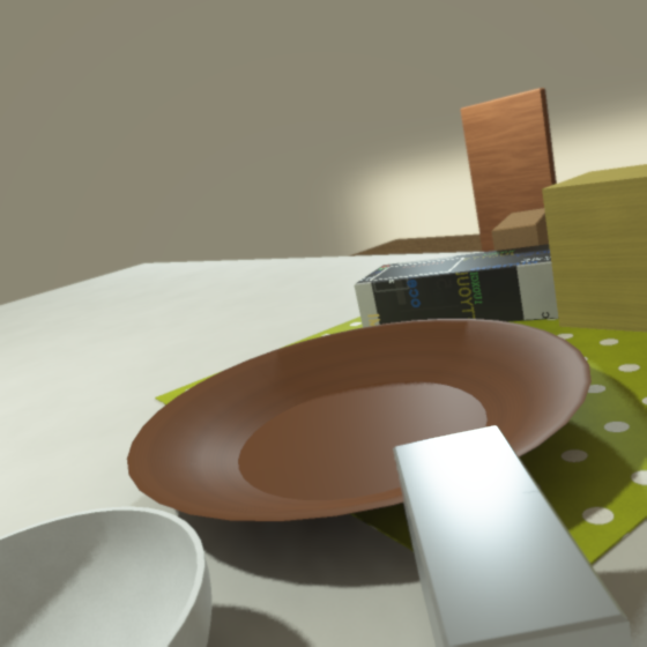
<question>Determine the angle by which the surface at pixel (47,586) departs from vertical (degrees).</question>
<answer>30</answer>
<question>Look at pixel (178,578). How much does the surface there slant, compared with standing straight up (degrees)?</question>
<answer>29</answer>
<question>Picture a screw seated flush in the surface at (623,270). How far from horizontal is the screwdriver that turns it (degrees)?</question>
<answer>0</answer>
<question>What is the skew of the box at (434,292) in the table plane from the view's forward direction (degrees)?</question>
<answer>60</answer>
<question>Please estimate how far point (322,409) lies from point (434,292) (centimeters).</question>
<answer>13.7</answer>
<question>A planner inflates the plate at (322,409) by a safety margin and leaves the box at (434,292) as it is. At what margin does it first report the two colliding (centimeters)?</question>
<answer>5.9</answer>
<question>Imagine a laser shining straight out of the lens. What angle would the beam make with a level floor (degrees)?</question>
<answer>14</answer>
